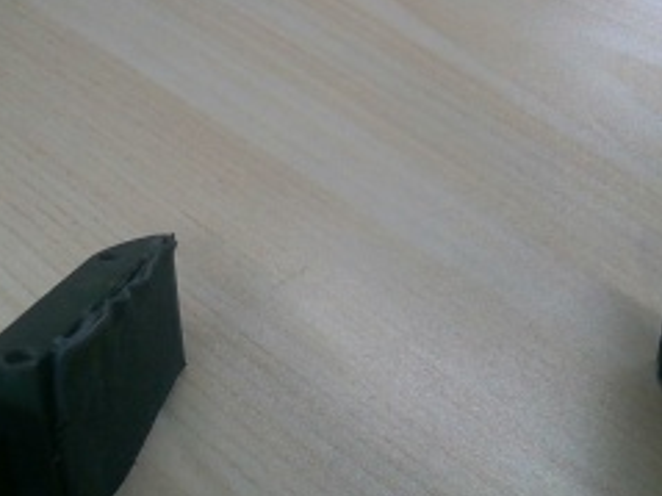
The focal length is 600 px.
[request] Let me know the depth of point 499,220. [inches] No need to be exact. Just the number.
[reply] 5
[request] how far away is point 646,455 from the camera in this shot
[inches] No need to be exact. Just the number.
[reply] 4
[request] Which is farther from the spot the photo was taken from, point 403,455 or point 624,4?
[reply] point 624,4
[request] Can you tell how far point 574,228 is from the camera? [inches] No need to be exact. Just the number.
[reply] 4
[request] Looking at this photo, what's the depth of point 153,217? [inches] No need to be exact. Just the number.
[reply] 5
